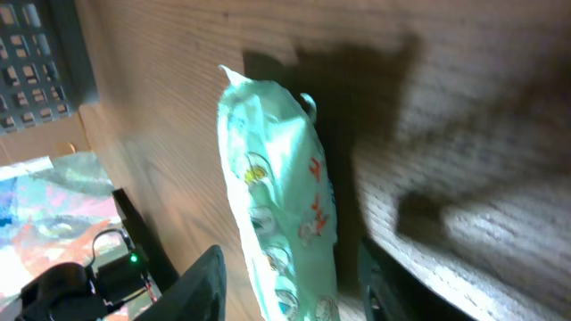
estimated 3D distance, the spot at (56,214) to the spot at (57,292) (centimetres) = 65.2
depth to the spot at (107,69) (centimetres) = 36.5
the spot at (478,177) to the spot at (302,45) dist (centimetres) = 7.1
distance from camera to the spot at (56,214) (centimetres) = 90.0
the spot at (478,177) z-depth (centimetres) = 7.4
